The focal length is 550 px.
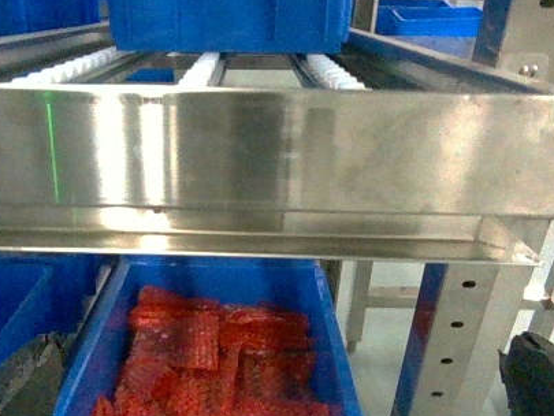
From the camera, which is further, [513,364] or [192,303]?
[192,303]

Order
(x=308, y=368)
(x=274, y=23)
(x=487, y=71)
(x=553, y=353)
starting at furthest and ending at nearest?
1. (x=308, y=368)
2. (x=274, y=23)
3. (x=487, y=71)
4. (x=553, y=353)

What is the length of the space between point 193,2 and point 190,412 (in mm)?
549

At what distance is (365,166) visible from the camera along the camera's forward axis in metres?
0.307

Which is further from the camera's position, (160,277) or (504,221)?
(160,277)

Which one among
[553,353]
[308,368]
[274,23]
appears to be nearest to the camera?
[553,353]

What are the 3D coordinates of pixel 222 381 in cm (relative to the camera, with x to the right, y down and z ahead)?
(-8.0, 25.1, 78.4)

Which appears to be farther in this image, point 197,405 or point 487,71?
point 197,405

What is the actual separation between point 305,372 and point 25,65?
60.0 cm

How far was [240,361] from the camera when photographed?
85.3 centimetres

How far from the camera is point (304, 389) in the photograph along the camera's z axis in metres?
0.854

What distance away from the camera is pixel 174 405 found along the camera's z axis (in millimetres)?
718

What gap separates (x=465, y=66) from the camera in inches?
16.79

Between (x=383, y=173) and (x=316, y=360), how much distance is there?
0.593 meters

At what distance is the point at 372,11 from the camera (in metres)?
1.020

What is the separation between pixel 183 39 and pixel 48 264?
468 mm

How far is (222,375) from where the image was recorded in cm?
79.7

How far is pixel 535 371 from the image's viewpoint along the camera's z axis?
9.3cm

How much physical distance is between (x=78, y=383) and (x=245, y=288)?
382 millimetres

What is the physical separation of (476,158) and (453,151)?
1.4 cm

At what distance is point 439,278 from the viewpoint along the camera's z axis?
52.2 centimetres

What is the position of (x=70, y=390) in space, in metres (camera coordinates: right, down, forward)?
(-0.244, 0.216, 0.625)

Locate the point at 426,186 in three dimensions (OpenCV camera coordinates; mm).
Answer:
(81, -11, 312)
